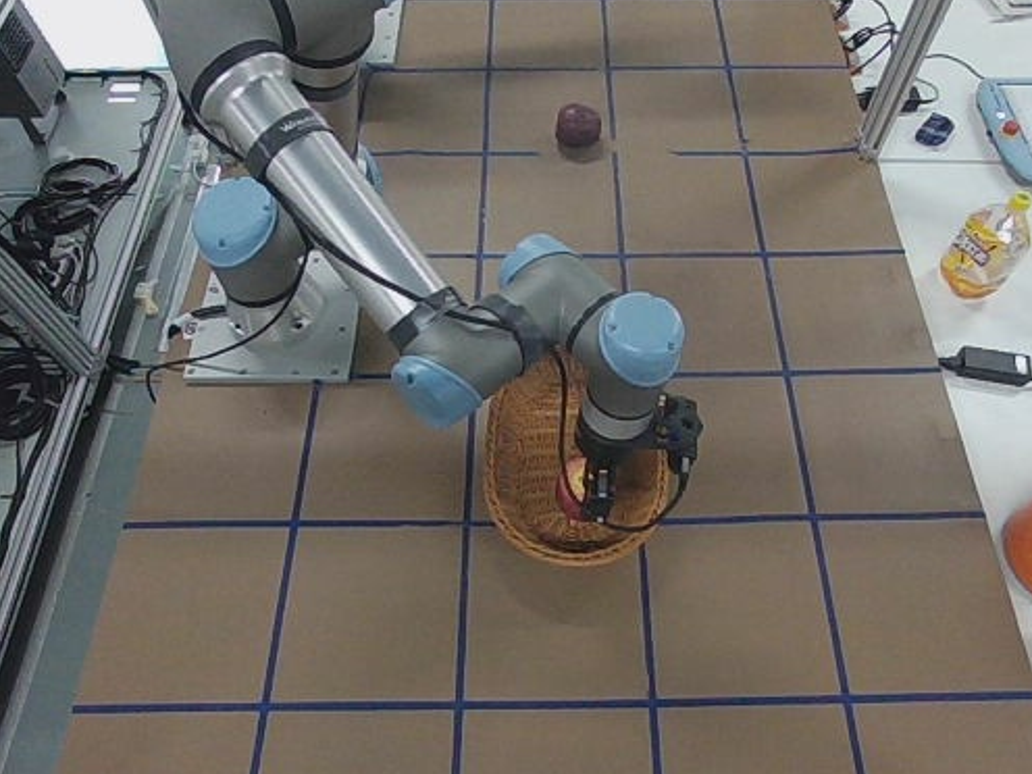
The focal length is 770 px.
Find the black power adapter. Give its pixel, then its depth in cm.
(978, 363), 125.8 cm
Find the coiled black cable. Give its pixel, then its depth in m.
(11, 396), 2.007 m
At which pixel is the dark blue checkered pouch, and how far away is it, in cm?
(933, 132), 152.2 cm
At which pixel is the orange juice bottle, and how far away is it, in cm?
(991, 242), 125.2 cm
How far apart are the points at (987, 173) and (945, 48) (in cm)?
38.3
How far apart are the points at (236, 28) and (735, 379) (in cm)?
80.6
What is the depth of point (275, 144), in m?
0.66
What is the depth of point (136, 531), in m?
1.06
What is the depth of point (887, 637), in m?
0.98
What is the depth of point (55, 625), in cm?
180.6
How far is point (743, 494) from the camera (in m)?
1.08
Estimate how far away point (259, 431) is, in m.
1.13
